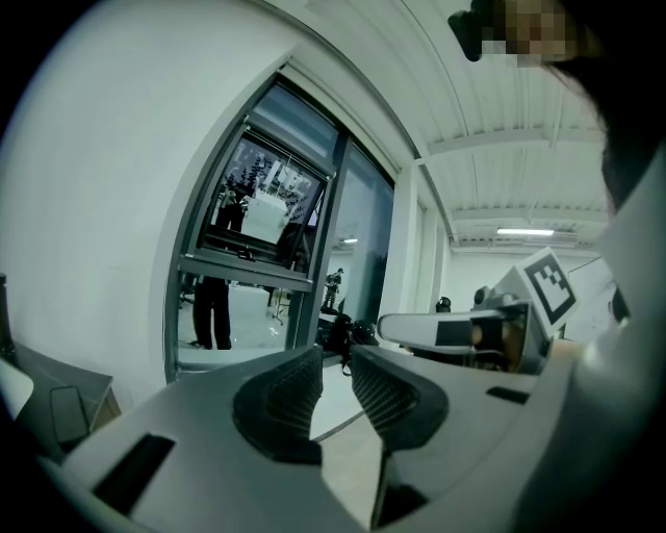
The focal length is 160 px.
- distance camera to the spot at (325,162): 998 mm
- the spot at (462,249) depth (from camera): 3307 mm
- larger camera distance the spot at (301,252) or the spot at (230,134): The spot at (301,252)
